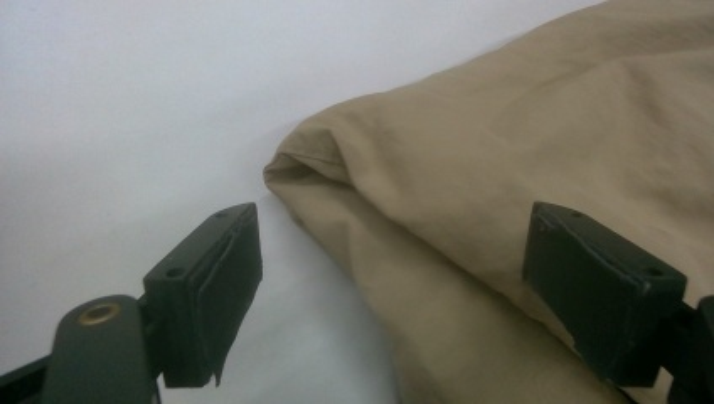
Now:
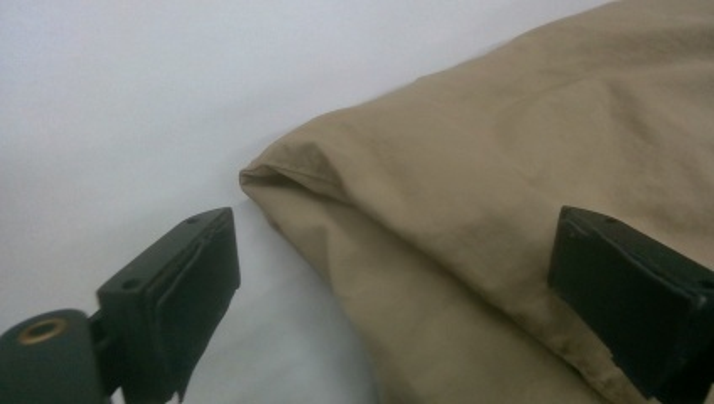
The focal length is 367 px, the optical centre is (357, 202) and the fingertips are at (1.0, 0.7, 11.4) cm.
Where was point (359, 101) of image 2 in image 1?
[368, 93]
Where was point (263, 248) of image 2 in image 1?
[286, 242]
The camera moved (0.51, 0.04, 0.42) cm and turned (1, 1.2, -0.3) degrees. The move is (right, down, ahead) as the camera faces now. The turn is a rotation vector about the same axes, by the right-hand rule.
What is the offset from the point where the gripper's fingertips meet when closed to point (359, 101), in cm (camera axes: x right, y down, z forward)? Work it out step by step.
Match in image 1: (368, 93)
Lens distortion: small
With the camera's turn undone = (368, 93) rotated by (-1, -1.2, 0.3) degrees = (361, 100)
Shift in x = 361 − 359 = 2 px, too small to triangulate
Estimated depth ≈ 18.8 cm
Right of the camera = (x − centre x) × depth / focal length = (359 − 357) × 18.8 / 367 = 0.1 cm
Down from the camera = (y − centre y) × depth / focal length = (101 − 202) × 18.8 / 367 = -5.2 cm
From the fingertips = (right, down, depth) − fingertips = (0.1, -5.2, 18.8) − (1.0, 0.7, 11.4) = (-0.9, -5.9, 7.4) cm
If I closed now, would that point be between the fingertips? no
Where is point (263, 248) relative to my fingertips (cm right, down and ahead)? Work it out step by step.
Match in image 1: (286, 242)
Lens distortion: small
With the camera's turn undone = (286, 242) rotated by (-1, -1.2, 0.3) degrees = (278, 248)
Shift in x = 278 − 263 = 15 px
Pixels from centre = 278 − 357 = -79 px
Depth = (focal length × move right − pixels from centre × move ahead) / shift = (367 × 0.51 − (-79) × 0.42) / 15 = (187.17 − (-33.18)) / 15 = 220.35 / 15 = 14.7 cm
Right of the camera = (x − centre x) × depth / focal length = (263 − 357) × 14.7 / 367 = -3.8 cm
Down from the camera = (y − centre y) × depth / focal length = (248 − 202) × 14.7 / 367 = 1.8 cm
From the fingertips = (right, down, depth) − fingertips = (-3.8, 1.8, 14.7) − (1.0, 0.7, 11.4) = (-4.8, 1.1, 3.3) cm
If I closed now, would that point be between the fingertips? no
